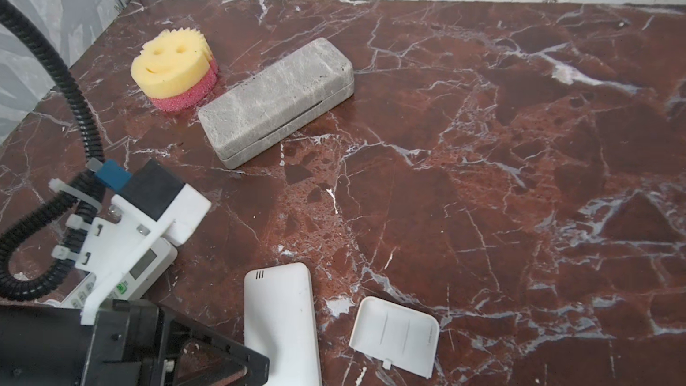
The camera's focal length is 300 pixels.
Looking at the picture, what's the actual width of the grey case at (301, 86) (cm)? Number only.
7.2
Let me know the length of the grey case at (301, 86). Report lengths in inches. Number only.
6.2
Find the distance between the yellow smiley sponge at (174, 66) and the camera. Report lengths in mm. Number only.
357
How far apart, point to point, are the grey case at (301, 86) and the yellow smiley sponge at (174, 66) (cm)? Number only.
16.8
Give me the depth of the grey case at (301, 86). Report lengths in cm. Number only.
29.9
